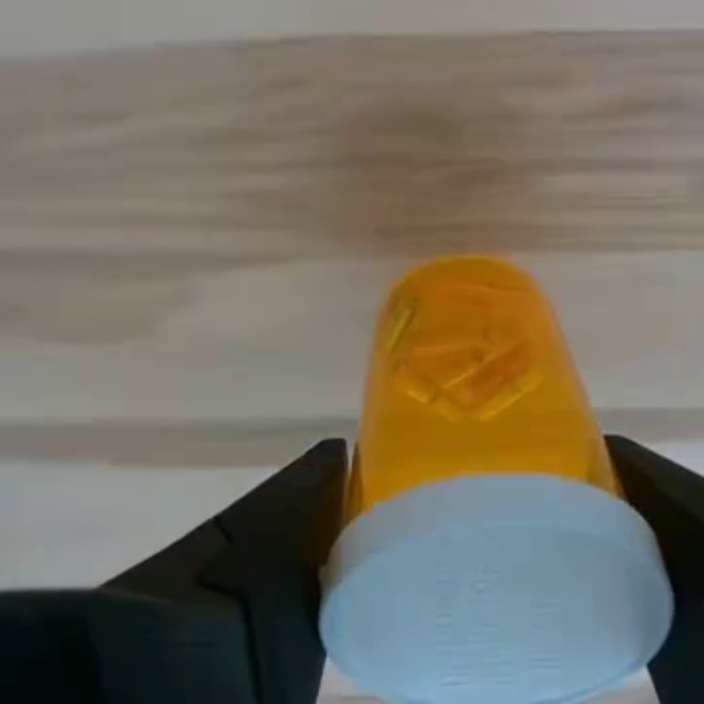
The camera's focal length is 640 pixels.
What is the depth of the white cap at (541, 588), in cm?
7.6
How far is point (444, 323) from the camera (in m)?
0.105
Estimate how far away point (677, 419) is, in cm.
16.5
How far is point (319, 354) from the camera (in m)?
0.156
